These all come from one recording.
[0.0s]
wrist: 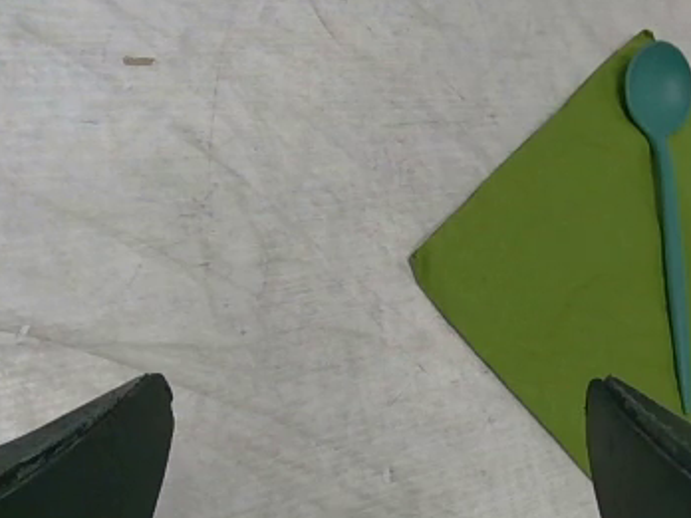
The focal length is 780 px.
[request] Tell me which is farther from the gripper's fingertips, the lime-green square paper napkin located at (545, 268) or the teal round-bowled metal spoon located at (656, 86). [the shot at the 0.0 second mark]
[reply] teal round-bowled metal spoon
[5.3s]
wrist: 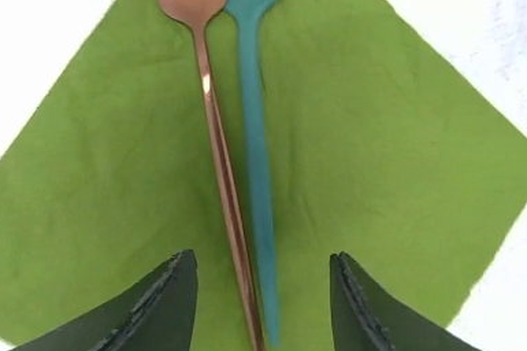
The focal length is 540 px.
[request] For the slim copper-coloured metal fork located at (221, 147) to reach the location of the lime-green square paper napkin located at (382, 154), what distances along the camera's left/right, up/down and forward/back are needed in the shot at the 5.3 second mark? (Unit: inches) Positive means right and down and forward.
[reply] (2.7, 0.0, 1.0)
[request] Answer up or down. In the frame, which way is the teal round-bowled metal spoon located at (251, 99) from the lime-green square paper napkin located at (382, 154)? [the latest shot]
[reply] up
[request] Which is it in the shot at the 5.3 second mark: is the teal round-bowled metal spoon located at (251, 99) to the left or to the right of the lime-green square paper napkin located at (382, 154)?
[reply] left
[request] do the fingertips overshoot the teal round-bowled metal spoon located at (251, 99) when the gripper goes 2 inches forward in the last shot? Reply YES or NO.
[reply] NO
